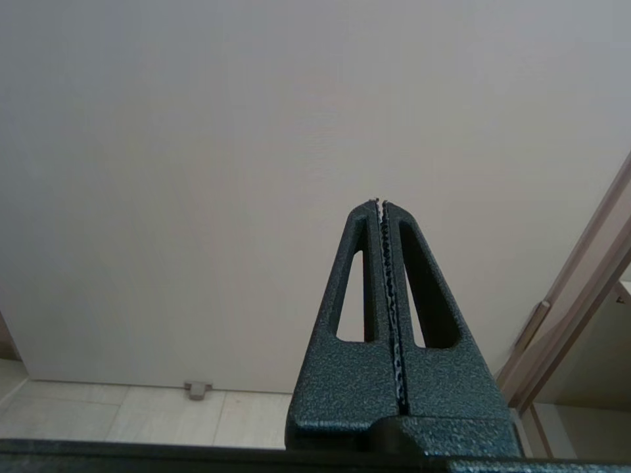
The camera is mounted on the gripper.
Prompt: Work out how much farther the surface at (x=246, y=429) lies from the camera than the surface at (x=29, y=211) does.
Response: approximately 19.2 cm

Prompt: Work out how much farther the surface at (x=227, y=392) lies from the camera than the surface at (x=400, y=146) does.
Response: approximately 33.7 cm

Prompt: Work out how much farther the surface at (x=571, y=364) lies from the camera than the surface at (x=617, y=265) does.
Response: approximately 15.2 cm

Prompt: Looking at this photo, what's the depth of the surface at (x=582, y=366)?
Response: approximately 78.4 cm

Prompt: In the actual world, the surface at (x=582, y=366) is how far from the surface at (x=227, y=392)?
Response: approximately 71.2 cm

